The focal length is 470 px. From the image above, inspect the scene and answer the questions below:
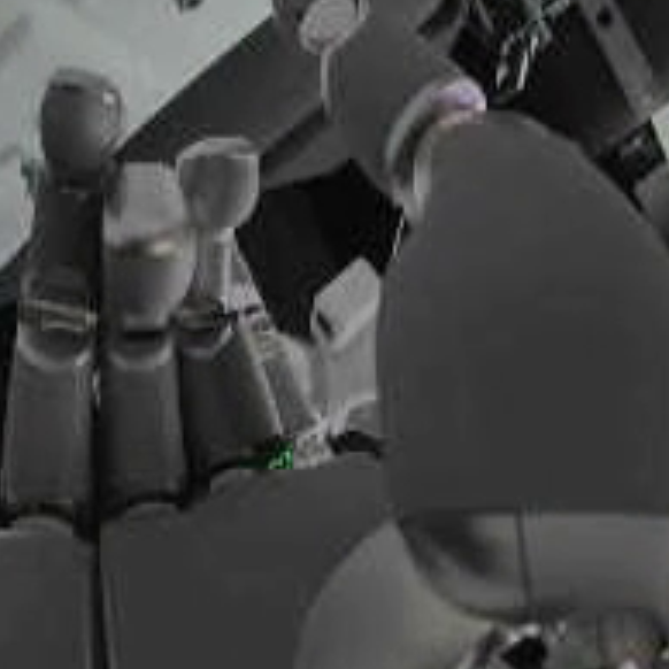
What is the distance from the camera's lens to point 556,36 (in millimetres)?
1017

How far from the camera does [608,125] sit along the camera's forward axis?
100.6 centimetres

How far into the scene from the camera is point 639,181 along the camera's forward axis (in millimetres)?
2693

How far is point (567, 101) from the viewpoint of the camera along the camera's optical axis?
3.480 feet

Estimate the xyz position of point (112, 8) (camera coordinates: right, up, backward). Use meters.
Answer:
(-0.101, 0.111, -0.168)

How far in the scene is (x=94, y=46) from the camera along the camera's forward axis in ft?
0.60

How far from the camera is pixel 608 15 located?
0.89m

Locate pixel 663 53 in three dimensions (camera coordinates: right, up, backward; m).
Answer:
(0.798, 0.491, -0.848)

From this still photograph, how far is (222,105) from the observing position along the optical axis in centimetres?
39.7

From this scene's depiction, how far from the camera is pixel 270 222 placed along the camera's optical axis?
7.178ft

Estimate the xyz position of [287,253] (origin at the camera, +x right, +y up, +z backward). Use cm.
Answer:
(-22.1, 30.7, -219.8)

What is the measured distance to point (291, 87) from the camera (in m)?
0.50
